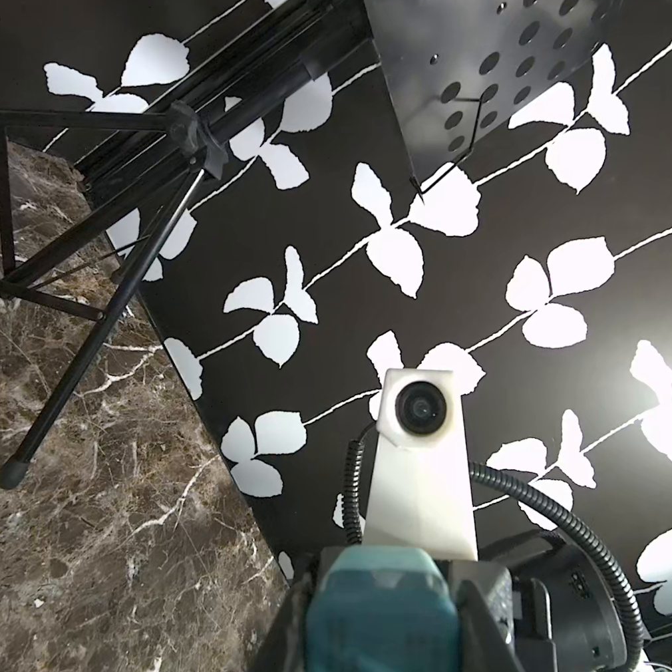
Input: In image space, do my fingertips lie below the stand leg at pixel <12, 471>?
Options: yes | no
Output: yes
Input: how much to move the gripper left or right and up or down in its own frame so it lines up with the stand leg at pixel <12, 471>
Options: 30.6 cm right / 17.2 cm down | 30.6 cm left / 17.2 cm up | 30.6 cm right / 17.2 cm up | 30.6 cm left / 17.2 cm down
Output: 30.6 cm left / 17.2 cm down
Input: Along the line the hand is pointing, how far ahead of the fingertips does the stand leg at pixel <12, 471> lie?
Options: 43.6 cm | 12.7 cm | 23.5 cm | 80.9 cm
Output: 23.5 cm
